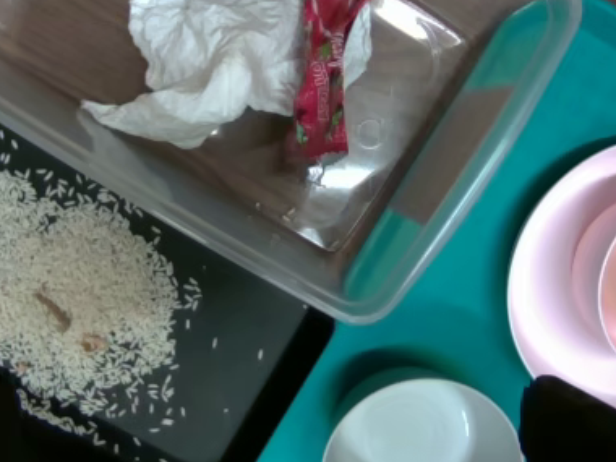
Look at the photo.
The white napkin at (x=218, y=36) within 9.4 centimetres of the fingers' ends? Reply YES or NO.
Answer: NO
The black tray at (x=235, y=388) within 34 centimetres of the fingers' ends? Reply YES or NO.
Answer: YES
